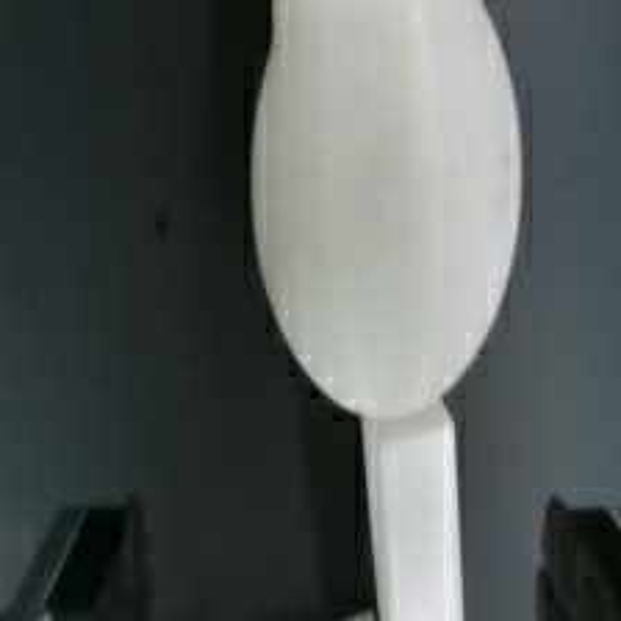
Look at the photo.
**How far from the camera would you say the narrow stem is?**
Looks like 11.9 centimeters.

